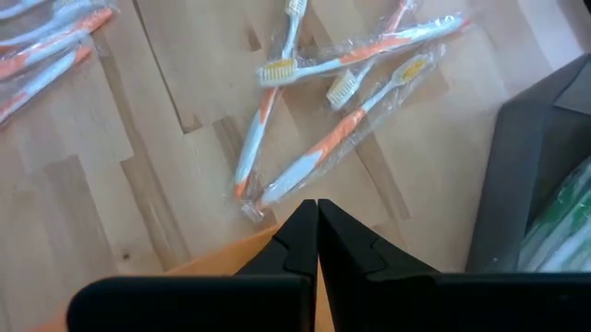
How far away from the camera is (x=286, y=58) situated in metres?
0.247

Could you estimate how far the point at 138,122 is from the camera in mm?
248

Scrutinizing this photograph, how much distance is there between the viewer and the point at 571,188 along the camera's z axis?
21.6cm

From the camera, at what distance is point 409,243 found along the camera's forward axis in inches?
9.39

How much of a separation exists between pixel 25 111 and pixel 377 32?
11.89 inches

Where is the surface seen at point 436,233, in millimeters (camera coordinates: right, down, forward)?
(113, 56, 239)

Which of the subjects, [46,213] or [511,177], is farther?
[46,213]

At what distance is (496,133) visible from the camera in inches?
9.59

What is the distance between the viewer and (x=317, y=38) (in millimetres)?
254

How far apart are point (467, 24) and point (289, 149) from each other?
0.187 m

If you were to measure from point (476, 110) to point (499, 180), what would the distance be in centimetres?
6.1

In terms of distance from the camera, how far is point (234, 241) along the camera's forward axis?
0.783 ft

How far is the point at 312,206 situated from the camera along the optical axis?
3.92 inches

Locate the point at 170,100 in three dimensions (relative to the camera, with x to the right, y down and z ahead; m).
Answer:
(-0.103, -0.052, 0.250)

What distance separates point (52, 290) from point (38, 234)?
0.046 metres

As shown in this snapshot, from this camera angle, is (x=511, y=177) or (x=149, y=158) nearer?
(x=511, y=177)

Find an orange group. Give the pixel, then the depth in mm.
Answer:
[342, 92], 237 mm
